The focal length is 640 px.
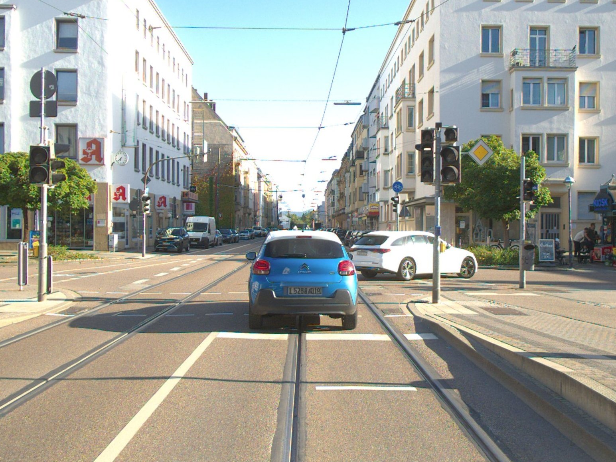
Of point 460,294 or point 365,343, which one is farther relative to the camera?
point 460,294

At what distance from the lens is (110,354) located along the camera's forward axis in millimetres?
7990

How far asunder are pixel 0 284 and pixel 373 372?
14768mm

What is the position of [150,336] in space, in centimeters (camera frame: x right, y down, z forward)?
(-226, 144, 933)

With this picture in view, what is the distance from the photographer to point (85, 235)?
39.7 metres

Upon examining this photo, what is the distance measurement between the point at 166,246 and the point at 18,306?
2953 cm

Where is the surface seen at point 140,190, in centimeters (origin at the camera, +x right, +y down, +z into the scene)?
(-1047, -241, 4056)

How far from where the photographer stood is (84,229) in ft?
157

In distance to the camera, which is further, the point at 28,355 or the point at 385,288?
the point at 385,288

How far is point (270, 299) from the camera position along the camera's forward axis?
30.4 ft

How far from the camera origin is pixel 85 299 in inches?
555

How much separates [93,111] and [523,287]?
29579mm

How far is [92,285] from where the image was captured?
58.5ft

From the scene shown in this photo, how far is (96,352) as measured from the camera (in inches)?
325

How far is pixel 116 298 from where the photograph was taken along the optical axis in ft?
48.1

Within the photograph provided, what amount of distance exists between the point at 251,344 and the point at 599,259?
27791 mm

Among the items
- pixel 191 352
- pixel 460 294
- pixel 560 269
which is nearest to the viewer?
pixel 191 352

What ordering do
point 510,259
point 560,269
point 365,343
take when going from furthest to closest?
point 510,259 → point 560,269 → point 365,343

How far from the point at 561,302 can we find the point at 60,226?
35.7 meters

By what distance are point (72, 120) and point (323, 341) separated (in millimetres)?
34156

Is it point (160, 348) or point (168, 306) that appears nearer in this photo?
point (160, 348)

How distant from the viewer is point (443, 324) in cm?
955

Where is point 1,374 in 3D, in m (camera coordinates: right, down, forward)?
(-3.21, 1.44, 6.86)
